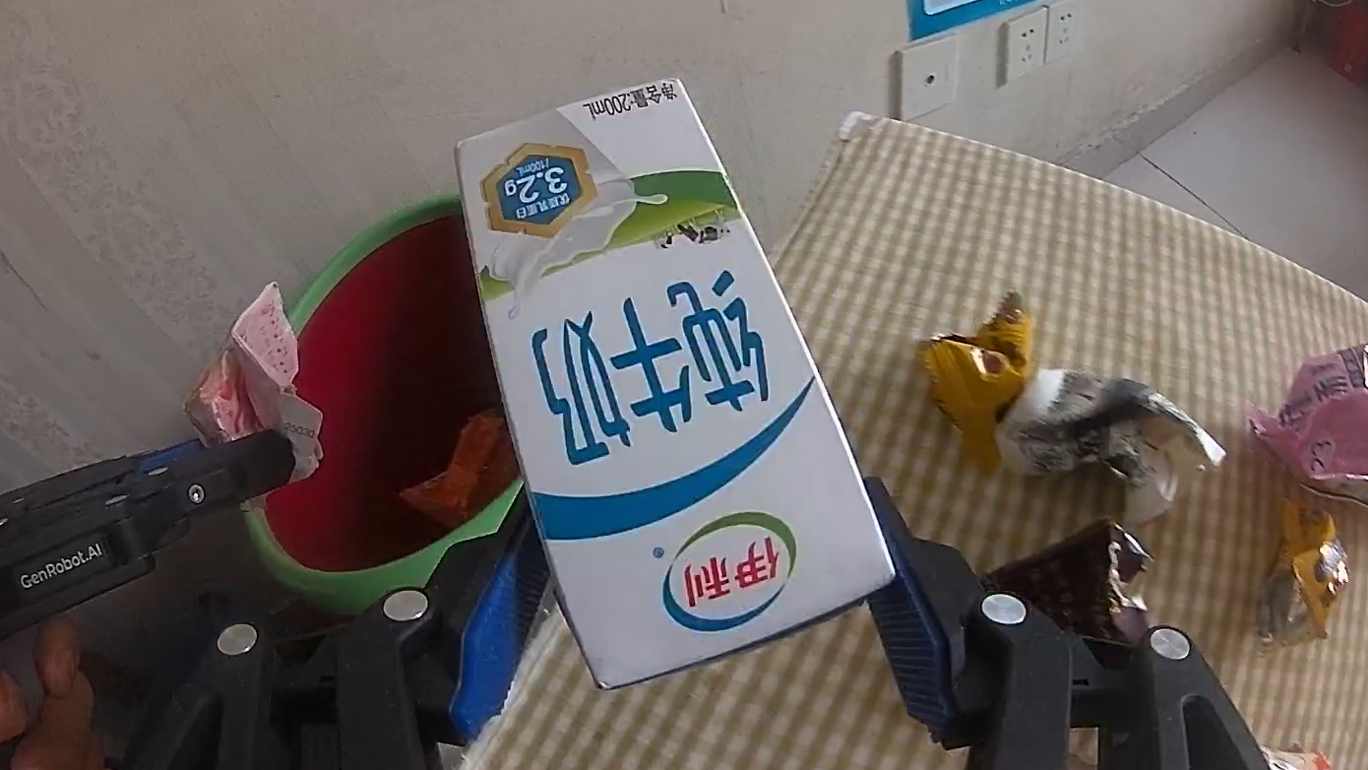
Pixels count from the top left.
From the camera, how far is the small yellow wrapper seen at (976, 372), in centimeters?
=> Maybe 20.0 cm.
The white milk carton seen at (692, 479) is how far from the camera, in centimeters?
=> I'd estimate 9.0 cm.
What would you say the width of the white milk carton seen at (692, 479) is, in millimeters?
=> My estimate is 50 mm.
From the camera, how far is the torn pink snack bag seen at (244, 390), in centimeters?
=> The depth is 16.2 cm.
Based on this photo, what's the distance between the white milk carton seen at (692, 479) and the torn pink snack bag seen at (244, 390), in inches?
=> Approximately 6.7 in.
